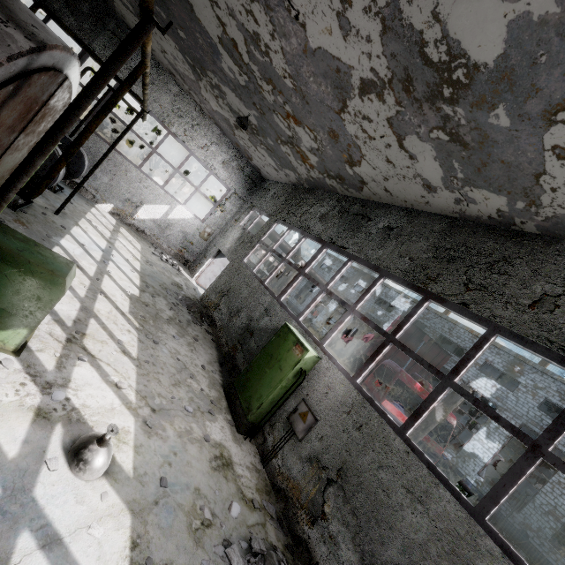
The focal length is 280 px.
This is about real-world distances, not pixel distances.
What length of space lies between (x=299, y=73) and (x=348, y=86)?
139 cm

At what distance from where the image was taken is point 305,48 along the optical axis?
17.7ft

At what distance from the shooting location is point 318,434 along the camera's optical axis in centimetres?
564

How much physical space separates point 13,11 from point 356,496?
24.1 ft

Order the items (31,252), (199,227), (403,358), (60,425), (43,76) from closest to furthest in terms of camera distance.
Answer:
1. (43,76)
2. (60,425)
3. (31,252)
4. (403,358)
5. (199,227)

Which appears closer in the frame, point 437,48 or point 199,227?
point 437,48

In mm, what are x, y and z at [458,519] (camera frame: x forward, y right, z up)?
(3725, 2322, -3125)

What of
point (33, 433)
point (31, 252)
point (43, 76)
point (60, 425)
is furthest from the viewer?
point (31, 252)

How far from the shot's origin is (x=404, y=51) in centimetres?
402

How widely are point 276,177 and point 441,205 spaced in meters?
9.55

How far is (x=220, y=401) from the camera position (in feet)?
22.9

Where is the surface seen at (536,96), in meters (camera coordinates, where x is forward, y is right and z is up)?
(3.32, 2.99, 2.19)

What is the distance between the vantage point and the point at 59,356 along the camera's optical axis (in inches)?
180

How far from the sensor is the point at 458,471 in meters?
18.7

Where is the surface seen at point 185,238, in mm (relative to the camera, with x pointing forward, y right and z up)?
(16016, -5480, 2477)

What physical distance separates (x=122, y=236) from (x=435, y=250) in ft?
40.3

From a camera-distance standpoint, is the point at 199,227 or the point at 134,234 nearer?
the point at 134,234

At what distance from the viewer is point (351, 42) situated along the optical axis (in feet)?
14.9

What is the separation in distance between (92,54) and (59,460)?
9.72m

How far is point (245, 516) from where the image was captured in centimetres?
462

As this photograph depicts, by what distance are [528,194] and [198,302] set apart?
36.9 feet

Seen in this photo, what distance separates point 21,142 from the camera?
12.2 feet

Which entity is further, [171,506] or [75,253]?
[75,253]
